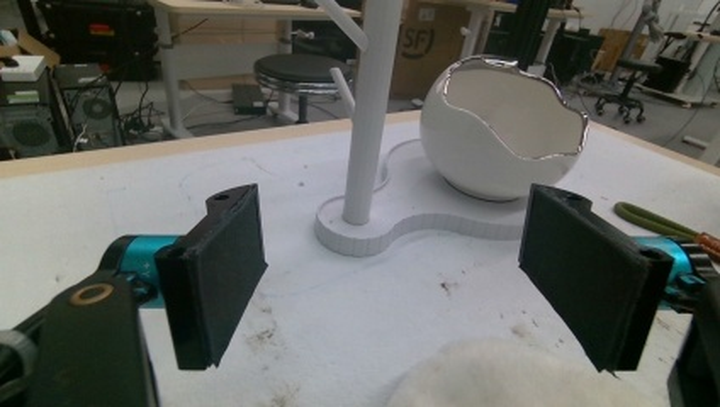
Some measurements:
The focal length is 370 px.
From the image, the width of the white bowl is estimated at 122 millimetres.
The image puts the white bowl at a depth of 359 millimetres.
